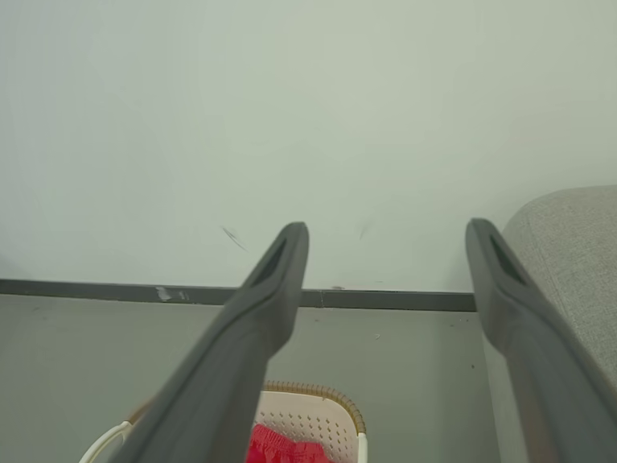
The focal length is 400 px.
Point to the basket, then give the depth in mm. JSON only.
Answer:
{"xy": [317, 417], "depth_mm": 505}

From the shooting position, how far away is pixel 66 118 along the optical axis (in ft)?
2.359

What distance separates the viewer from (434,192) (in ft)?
1.991

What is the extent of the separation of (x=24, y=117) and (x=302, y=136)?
49.7cm

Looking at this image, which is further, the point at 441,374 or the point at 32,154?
the point at 32,154

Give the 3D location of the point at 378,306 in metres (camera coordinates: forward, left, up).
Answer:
(0.768, -0.136, -0.146)

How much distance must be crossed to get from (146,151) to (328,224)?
0.332m

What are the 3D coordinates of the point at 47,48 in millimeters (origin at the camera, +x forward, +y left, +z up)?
(653, 402, 282)

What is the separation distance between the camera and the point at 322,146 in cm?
61.7

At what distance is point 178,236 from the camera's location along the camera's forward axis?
2.640 ft

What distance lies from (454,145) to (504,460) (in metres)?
0.396

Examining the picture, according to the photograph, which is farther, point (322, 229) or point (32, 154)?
point (32, 154)

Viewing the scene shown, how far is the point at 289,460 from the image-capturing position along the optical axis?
48.5 cm

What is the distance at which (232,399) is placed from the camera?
0.070 m

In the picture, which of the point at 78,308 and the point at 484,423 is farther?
the point at 78,308

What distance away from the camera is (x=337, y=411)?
0.476 m

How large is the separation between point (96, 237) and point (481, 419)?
78.7cm

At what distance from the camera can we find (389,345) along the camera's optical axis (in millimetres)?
700
